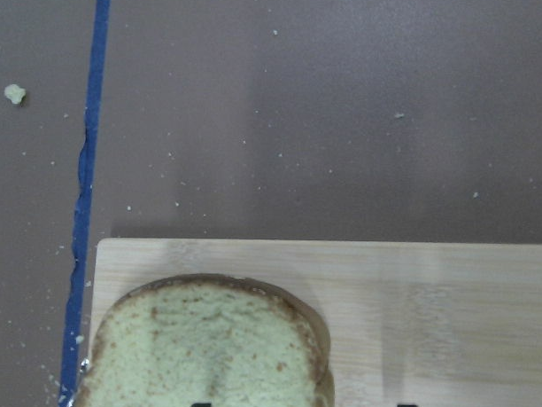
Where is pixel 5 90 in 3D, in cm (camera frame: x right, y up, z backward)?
(-16.6, 7.0, -25.3)

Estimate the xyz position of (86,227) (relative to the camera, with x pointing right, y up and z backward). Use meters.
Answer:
(-0.104, -0.013, -0.231)

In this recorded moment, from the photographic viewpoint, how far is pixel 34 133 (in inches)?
9.72

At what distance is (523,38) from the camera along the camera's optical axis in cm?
19.3

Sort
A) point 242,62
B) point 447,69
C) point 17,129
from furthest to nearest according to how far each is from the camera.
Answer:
point 17,129 > point 242,62 > point 447,69

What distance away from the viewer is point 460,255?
0.173m

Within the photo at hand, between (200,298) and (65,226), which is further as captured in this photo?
(65,226)

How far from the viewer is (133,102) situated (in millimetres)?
234

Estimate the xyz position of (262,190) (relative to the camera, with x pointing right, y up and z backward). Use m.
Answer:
(-0.004, 0.007, -0.211)

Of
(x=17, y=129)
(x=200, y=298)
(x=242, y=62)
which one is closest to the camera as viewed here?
(x=200, y=298)

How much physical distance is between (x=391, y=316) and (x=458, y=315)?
27mm

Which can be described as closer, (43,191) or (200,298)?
(200,298)

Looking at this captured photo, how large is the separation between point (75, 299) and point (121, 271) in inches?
1.73

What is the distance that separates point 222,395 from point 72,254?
0.405 feet

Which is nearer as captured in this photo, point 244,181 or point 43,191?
point 244,181

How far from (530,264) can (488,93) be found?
8.1 cm

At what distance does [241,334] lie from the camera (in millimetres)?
166

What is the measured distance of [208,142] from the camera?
0.221 metres

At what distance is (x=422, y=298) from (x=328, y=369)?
0.164 feet

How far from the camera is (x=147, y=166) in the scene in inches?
8.95

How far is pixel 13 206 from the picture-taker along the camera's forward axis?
0.799 ft

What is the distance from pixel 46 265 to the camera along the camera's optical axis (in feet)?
0.766

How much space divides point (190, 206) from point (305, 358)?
0.328ft
